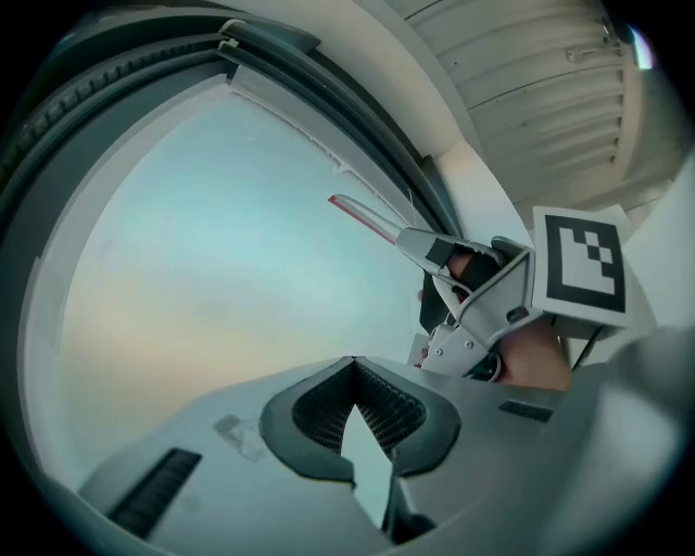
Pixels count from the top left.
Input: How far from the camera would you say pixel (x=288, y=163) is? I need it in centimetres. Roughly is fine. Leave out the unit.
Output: 21
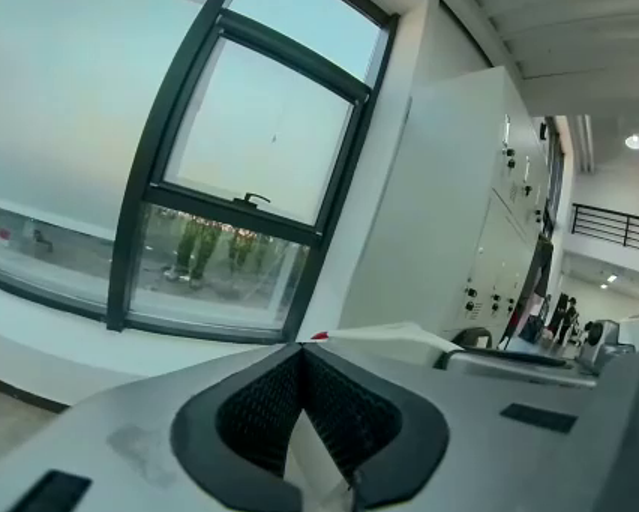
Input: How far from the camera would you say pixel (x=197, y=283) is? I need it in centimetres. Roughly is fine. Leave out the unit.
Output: 104
